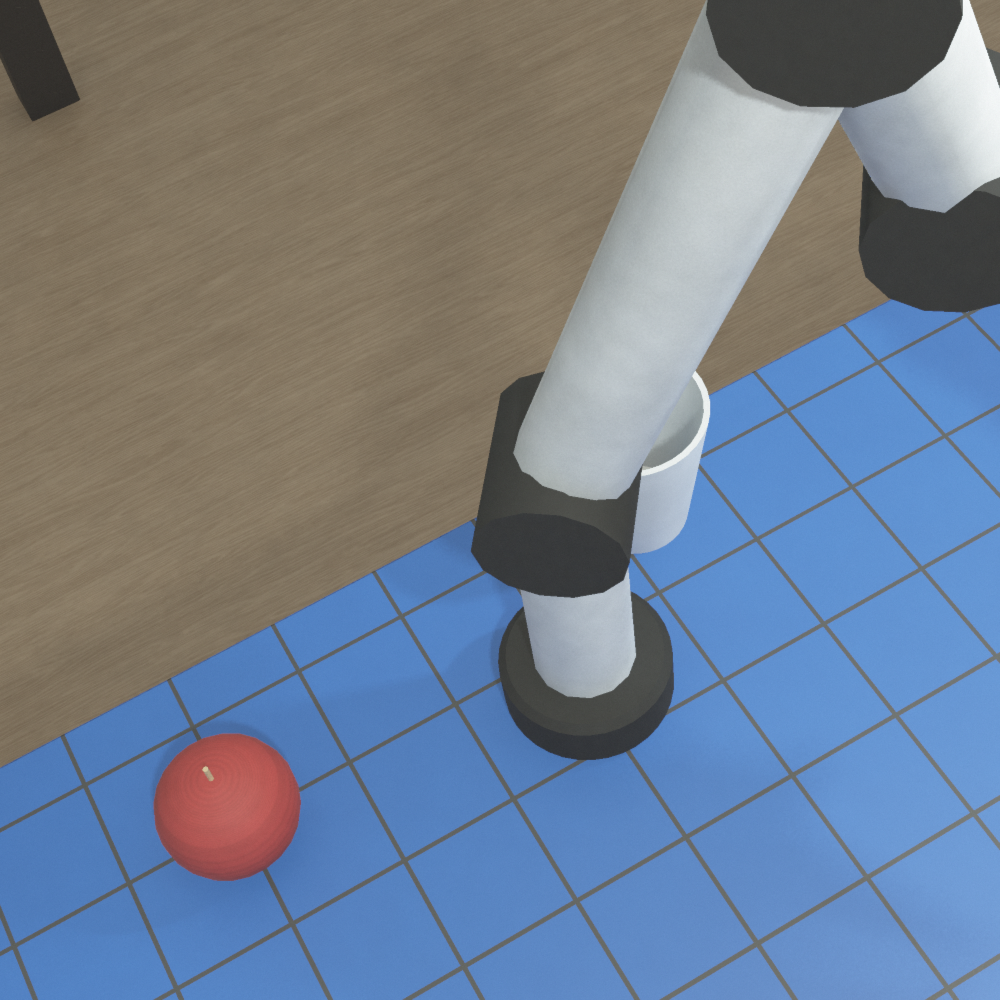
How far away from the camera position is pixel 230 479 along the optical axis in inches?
74.12

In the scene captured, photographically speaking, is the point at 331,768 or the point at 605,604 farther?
the point at 331,768

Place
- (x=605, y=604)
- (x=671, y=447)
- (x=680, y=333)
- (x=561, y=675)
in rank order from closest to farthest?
(x=680, y=333), (x=605, y=604), (x=561, y=675), (x=671, y=447)

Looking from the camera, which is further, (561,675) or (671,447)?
(671,447)

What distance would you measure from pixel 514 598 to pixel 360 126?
1.406 meters

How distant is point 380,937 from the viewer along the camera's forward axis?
78.3cm

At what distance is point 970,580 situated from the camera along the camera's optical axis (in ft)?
2.796

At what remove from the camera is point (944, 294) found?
0.609 meters

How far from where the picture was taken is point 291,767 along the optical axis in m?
0.836

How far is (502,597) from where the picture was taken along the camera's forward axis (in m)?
0.876

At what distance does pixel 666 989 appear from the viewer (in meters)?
0.756

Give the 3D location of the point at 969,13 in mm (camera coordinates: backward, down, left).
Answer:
(-496, -141, -136)

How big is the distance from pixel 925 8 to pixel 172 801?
19.62 inches

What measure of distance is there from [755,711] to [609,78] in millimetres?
1483

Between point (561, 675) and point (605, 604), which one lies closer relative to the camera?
point (605, 604)

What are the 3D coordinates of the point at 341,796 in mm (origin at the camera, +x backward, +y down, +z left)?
(-824, 143, 76)

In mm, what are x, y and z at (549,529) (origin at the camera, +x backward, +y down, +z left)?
(-660, 11, -19)

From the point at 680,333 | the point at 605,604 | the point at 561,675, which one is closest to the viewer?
the point at 680,333

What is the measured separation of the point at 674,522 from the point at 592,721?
0.125 meters

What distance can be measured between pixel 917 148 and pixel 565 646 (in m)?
0.308

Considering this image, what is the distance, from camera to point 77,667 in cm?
177.1

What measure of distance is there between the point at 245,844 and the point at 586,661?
0.173m

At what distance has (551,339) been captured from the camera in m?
1.943
